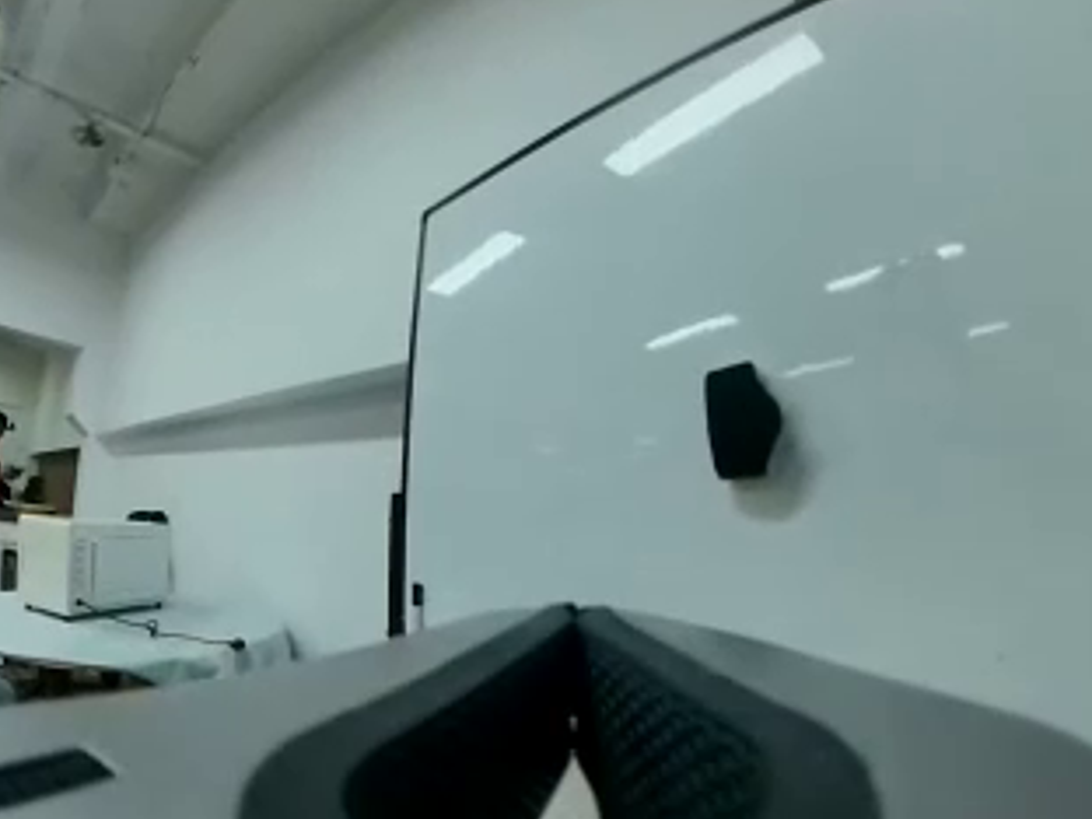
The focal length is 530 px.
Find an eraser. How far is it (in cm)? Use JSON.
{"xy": [740, 425], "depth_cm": 48.8}
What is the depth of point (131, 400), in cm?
256.1
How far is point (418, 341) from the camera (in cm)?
98.0
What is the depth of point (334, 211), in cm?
167.9
